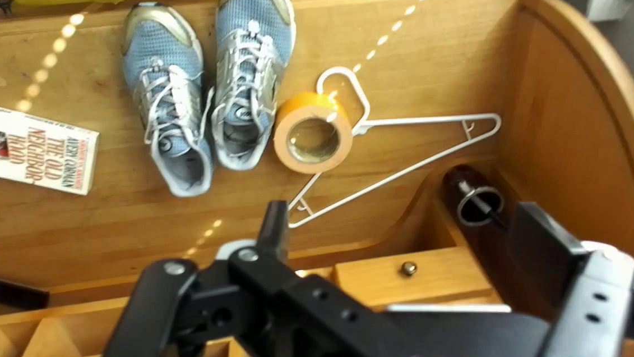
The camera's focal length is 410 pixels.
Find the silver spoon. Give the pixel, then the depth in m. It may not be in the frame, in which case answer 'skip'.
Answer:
skip
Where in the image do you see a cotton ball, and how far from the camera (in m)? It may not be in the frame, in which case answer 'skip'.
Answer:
skip
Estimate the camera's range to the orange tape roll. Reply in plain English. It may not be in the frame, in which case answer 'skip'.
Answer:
The orange tape roll sits about 0.625 m away.
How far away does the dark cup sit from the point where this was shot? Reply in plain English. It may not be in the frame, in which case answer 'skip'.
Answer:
Roughly 0.691 m.
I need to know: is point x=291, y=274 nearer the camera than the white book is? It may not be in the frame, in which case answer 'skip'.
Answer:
Yes
